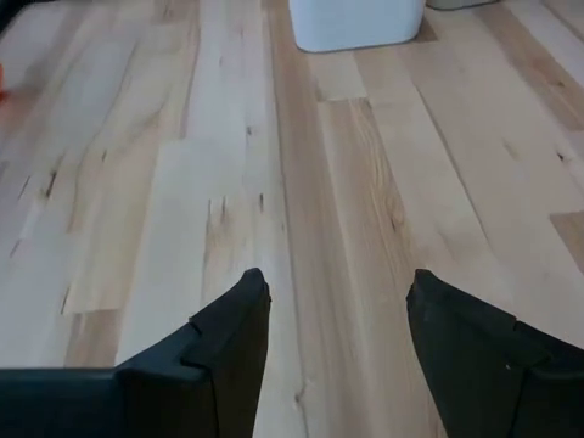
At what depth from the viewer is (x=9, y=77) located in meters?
0.412

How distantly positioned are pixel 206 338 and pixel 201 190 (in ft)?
0.746

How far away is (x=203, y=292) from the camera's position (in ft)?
0.760

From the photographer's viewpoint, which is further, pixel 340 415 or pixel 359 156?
pixel 359 156

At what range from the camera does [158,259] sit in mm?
249

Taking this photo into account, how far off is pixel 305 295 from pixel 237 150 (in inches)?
5.42

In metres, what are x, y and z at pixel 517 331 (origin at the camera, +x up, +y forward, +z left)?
(-0.020, 0.068, -0.040)

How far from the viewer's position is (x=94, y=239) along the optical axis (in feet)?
0.869

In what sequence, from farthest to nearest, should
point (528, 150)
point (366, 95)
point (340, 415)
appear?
point (366, 95), point (528, 150), point (340, 415)

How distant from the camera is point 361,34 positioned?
374 mm

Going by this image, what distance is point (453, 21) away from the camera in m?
0.407

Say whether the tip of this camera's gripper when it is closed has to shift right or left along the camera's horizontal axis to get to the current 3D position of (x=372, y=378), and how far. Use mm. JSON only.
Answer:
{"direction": "right", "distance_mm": 27}

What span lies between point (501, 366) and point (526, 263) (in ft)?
0.630

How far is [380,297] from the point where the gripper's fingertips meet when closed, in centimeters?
11.9

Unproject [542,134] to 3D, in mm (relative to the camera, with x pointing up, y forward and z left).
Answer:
(64, 290, -188)

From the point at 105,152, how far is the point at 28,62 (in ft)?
0.672

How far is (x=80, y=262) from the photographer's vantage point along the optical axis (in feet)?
0.834

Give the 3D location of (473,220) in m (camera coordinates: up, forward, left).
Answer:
(-0.001, 0.247, -0.115)

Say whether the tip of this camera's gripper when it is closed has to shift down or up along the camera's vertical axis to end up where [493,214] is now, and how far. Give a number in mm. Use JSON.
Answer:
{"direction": "up", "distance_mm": 23}

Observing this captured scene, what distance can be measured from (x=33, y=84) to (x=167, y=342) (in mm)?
438

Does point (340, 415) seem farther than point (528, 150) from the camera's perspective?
No

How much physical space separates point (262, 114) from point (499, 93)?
200mm

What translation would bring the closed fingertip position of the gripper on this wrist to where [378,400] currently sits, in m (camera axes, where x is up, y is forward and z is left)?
(-0.067, 0.077, -0.029)

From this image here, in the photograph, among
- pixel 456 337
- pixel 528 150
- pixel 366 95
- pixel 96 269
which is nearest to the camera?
pixel 456 337

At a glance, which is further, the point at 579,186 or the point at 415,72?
the point at 415,72

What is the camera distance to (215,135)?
0.322 metres

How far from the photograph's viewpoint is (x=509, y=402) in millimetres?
61
